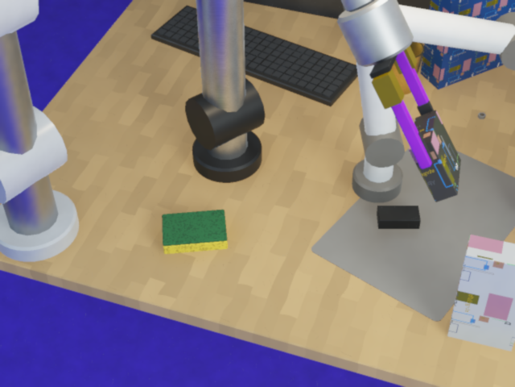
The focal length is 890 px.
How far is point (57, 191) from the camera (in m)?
1.520
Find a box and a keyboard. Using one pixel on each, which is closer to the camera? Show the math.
Box: pixel (398, 217), depth ≈ 147.6 cm
Keyboard: pixel (270, 60), depth ≈ 179.6 cm
Comparison: 147.6 < 179.6
Closer to the camera: box
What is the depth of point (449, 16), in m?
1.357
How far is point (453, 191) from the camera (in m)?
1.048
